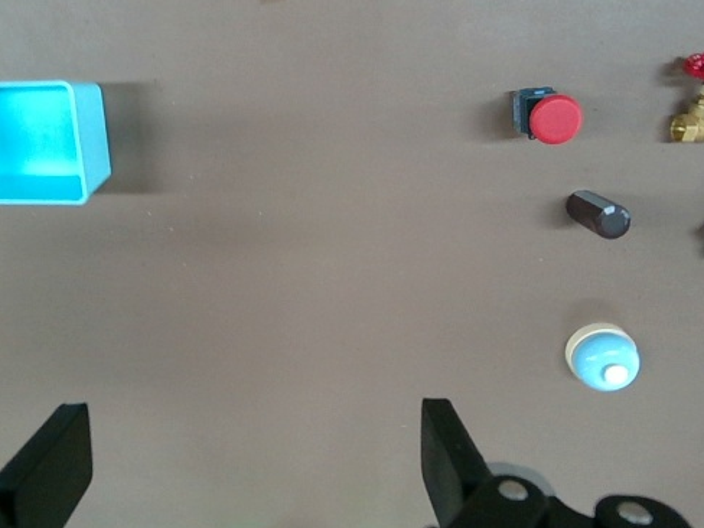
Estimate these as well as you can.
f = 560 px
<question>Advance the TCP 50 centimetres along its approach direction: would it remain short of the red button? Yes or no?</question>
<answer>No</answer>
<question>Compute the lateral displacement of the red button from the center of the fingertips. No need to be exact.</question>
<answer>21 centimetres right</answer>
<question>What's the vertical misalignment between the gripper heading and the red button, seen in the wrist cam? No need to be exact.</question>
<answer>11 centimetres up</answer>
